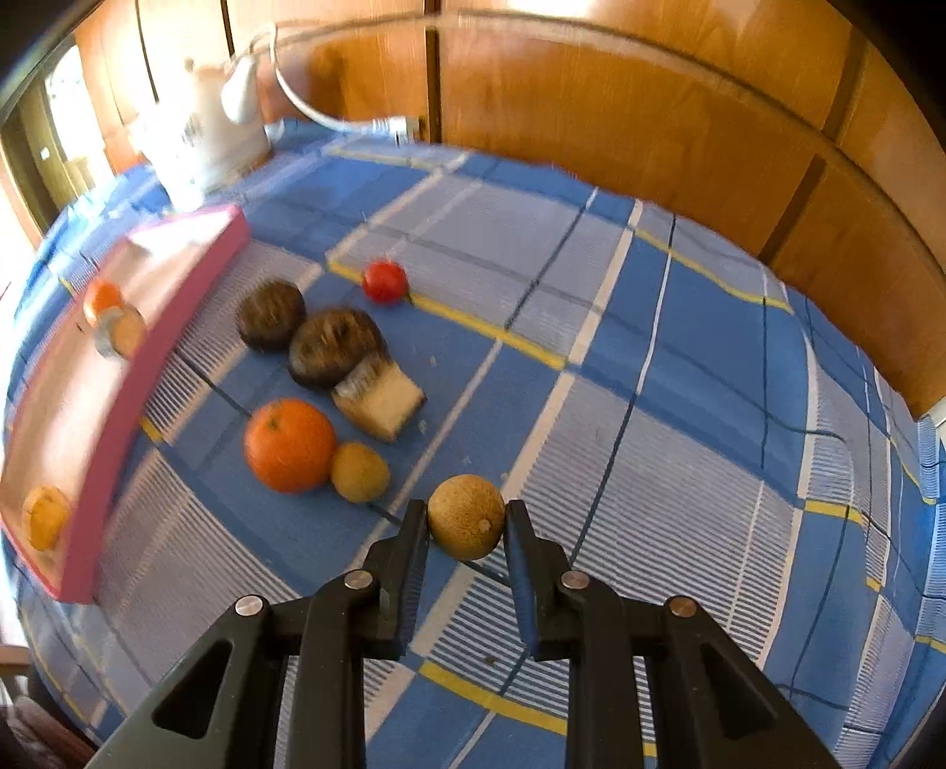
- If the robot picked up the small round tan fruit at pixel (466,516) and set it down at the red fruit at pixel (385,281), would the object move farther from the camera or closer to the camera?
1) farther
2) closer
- 1
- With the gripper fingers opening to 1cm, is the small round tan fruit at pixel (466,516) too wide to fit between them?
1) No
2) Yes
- 2
